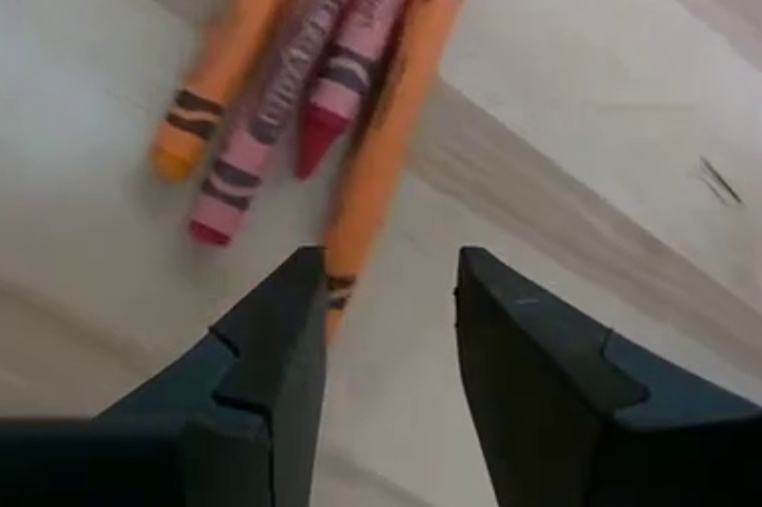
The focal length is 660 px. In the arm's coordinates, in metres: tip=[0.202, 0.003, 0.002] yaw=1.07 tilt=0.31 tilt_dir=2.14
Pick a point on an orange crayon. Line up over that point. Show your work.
Orange crayon: at (370, 184)
Going straight down, the gripper lands at: (379, 260)
Error right in the image ≈ -0.003 m
Error up in the image ≈ 0.016 m
Image right, in the arm's axes = (cos(yaw), sin(yaw)) = (cos(1.07), sin(1.07)) = (0.480, 0.877)
Image up, in the arm's axes = (-sin(yaw), cos(yaw)) = (-0.877, 0.480)
Move = error right × image right + error up × image up = -0.003 × (0.480, 0.877) + 0.016 × (-0.877, 0.480) = (-0.015, 0.005) m
New position = tip + move = (0.202, 0.003) + (-0.015, 0.005) = (0.187, 0.008) m
Distance to move = √((-0.015)² + 0.005²) = 0.016 m
Lined up to begin with (within 0.02 m)? 0.016 < 0.02, so yes
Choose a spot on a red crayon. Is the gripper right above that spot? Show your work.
Red crayon: at (232, 184)
Going straight down, the gripper lands at: (379, 260)
Error right in the image ≈ -0.028 m
Error up in the image ≈ 0.016 m
Image right, in the arm's axes = (cos(yaw), sin(yaw)) = (cos(1.07), sin(1.07)) = (0.480, 0.877)
Image up, in the arm's axes = (-sin(yaw), cos(yaw)) = (-0.877, 0.480)
Move = error right × image right + error up × image up = -0.028 × (0.480, 0.877) + 0.016 × (-0.877, 0.480) = (-0.027, -0.017) m
New position = tip + move = (0.202, 0.003) + (-0.027, -0.017) = (0.175, -0.014) m
Distance to move = √((-0.027)² + (-0.017)²) = 0.032 m
Lined up (within 0.02 m)? 0.032 ≥ 0.02, so no
